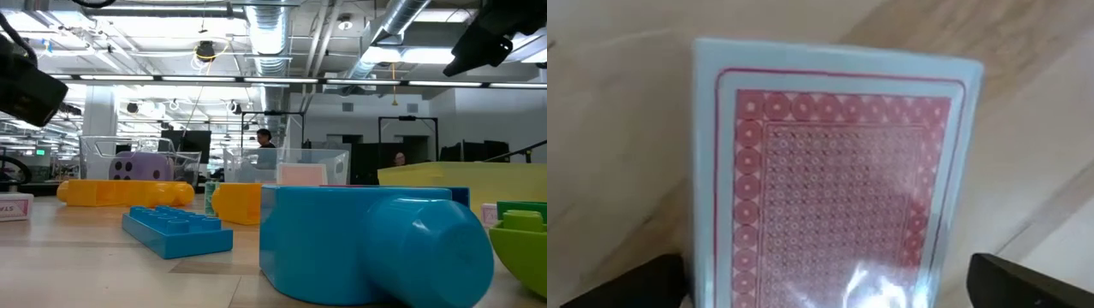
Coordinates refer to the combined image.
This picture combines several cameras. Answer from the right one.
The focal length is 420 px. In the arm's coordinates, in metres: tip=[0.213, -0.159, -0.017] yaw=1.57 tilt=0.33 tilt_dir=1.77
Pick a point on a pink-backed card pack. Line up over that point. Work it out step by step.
Pink-backed card pack: at (828, 211)
Spot straight below the gripper: (827, 274)
Offset right in the image: about -0.002 m
Offset up in the image: about 0.019 m
Image right, in the arm's axes = (cos(yaw), sin(yaw)) = (cos(1.57), sin(1.57)) = (0.001, 1.000)
Image up, in the arm's axes = (-sin(yaw), cos(yaw)) = (-1.000, 0.001)
Move = offset right * image right + offset up * image up = -0.002 * (0.001, 1.000) + 0.019 * (-1.000, 0.001) = (-0.019, -0.002) m
New position = tip + move = (0.213, -0.159) + (-0.019, -0.002) = (0.194, -0.161) m
Length of the move = sqrt((-0.019)^2 + (-0.002)^2) = 0.019 m
Lined up before the move (within 0.02 m)? 0.019 < 0.02, so yes
